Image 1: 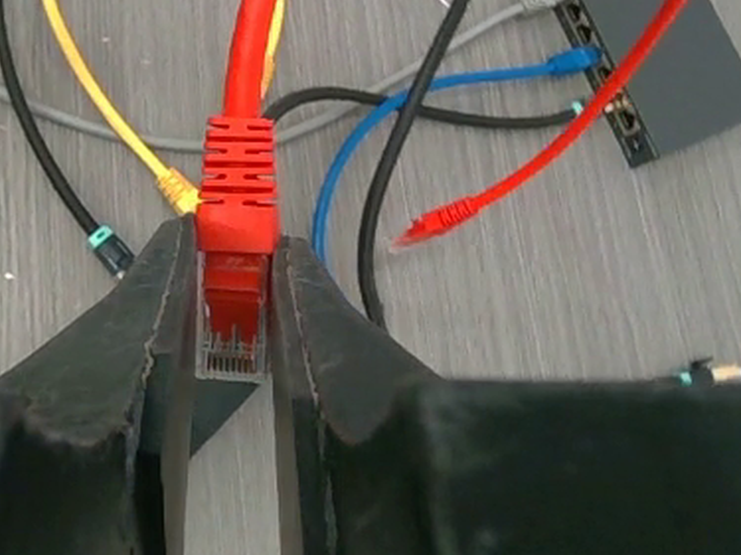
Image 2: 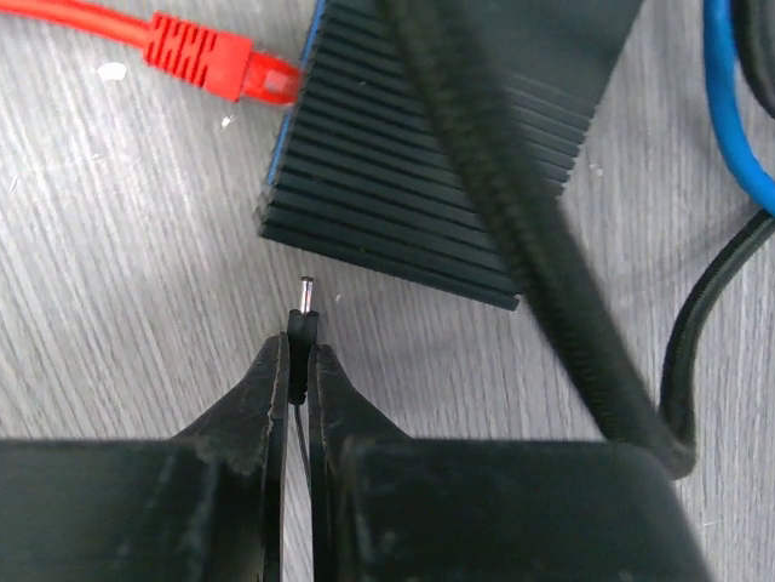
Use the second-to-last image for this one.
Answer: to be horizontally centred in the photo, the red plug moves right.
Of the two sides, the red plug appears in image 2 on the left.
